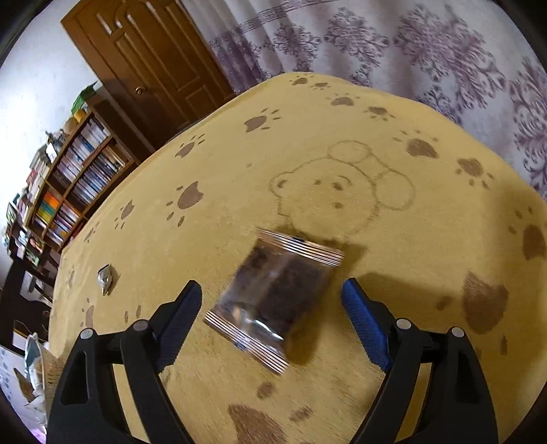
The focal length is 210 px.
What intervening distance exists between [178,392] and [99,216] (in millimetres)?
434

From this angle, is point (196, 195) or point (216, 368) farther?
point (196, 195)

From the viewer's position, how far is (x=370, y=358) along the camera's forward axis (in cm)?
6.9

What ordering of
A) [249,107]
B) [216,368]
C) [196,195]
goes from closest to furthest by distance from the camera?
[216,368] < [196,195] < [249,107]

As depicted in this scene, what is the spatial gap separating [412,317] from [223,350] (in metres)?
0.121

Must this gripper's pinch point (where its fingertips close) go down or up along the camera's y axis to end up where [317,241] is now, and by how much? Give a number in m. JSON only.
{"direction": "up", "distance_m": 0.025}

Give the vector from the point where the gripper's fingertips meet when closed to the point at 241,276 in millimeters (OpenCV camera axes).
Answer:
(-21, -3, 3)

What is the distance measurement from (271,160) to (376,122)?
12.2cm

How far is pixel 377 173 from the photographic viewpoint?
15.1 centimetres

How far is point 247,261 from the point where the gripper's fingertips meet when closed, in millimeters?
23

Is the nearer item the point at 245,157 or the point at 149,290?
the point at 149,290

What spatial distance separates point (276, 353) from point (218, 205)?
0.483ft

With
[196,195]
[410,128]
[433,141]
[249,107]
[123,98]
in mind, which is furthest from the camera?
[123,98]

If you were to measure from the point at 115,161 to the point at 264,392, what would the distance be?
1691mm

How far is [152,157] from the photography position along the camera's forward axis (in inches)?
14.78

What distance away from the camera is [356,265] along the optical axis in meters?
0.121

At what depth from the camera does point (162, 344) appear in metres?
0.064

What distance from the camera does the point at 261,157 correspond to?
8.66 inches

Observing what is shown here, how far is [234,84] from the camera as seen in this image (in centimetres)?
108.1

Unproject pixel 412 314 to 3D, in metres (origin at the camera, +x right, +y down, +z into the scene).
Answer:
(0.079, 0.050, 0.091)

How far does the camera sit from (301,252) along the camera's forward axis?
0.128 m

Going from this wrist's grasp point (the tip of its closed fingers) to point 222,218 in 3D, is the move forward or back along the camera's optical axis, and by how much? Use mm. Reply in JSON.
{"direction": "forward", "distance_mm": 61}

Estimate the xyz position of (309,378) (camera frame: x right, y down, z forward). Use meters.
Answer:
(0.021, 0.086, 0.094)

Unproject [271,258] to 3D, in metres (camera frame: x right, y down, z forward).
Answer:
(0.000, 0.021, 0.133)

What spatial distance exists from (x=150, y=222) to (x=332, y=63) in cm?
50.3

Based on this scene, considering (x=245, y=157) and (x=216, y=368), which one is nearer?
(x=216, y=368)

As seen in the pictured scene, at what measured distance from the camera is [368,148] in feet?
0.558
